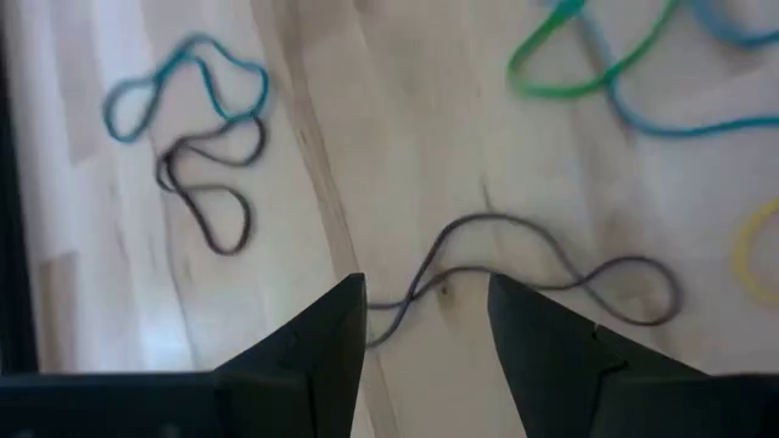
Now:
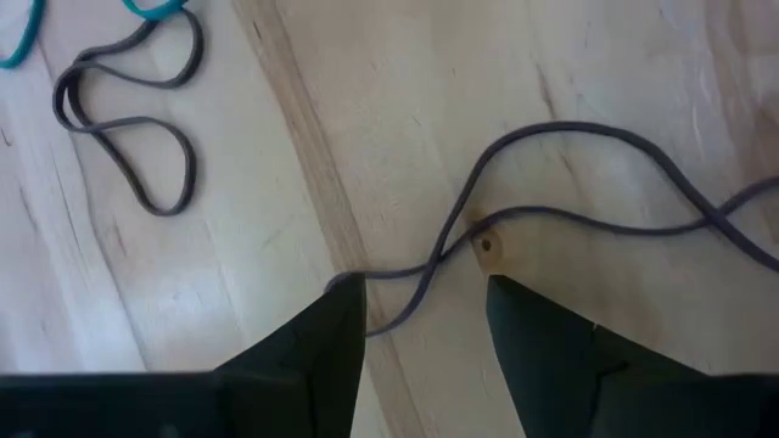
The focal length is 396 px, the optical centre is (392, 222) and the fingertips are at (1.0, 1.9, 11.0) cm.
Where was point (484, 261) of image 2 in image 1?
[442, 301]
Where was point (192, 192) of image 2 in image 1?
[246, 240]
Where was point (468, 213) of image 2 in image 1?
[433, 267]
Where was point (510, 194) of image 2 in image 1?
[460, 257]
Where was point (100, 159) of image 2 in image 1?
[181, 212]
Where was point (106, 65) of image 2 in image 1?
[194, 146]
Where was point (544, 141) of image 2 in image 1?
[483, 225]
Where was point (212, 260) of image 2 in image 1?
[255, 291]
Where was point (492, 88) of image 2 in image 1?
[452, 188]
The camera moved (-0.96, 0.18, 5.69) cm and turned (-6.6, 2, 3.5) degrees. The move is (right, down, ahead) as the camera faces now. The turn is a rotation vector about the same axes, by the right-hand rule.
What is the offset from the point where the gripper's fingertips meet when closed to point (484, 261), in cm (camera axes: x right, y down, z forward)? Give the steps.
In image 1: (442, 301)
Lens distortion: small
Corrected for the turn = (442, 301) rotated by (6.6, -2, -3.5) degrees = (431, 252)
Disparity in x = 431 - 484 = -53 px
Pixels from centre = 431 - 392 = 39 px
Depth = (focal length * move right - pixels from centre * move ahead) / disparity = (396 * (-0.96) - 39 * 5.69) / (-53) = (-380.16 - 221.91) / (-53) = -602.07 / (-53) = 11.4 cm
Right of the camera = (x - centre x) * depth / focal length = (484 - 392) * 11.4 / 396 = 2.6 cm
Down from the camera = (y - centre y) * depth / focal length = (261 - 222) * 11.4 / 396 = 1.1 cm
Offset = (right, down, depth) - fingertips = (2.6, 1.1, 11.4) - (1.0, 1.9, 11.0) = (1.6, -0.8, 0.4) cm
Between the fingers? maybe
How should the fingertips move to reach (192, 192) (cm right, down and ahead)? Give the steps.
In image 1: (246, 240)
Lens distortion: small
Corrected for the turn = (246, 240) rotated by (6.6, -2, -3.5) degrees = (230, 204)
Disparity in x = 230 - 192 = 38 px
Pixels from centre = 230 - 392 = -162 px
Depth = (focal length * move right - pixels from centre * move ahead) / disparity = (396 * (-0.96) - (-162) * 5.69) / 38 = (-380.16 - (-921.78)) / 38 = 541.62 / 38 = 14.3 cm
Right of the camera = (x - centre x) * depth / focal length = (192 - 392) * 14.3 / 396 = -7.2 cm
Down from the camera = (y - centre y) * depth / focal length = (192 - 222) * 14.3 / 396 = -1.1 cm
Offset = (right, down, depth) - fingertips = (-7.2, -1.1, 14.3) - (1.0, 1.9, 11.0) = (-8.2, -3.0, 3.3) cm
Between the fingers? no
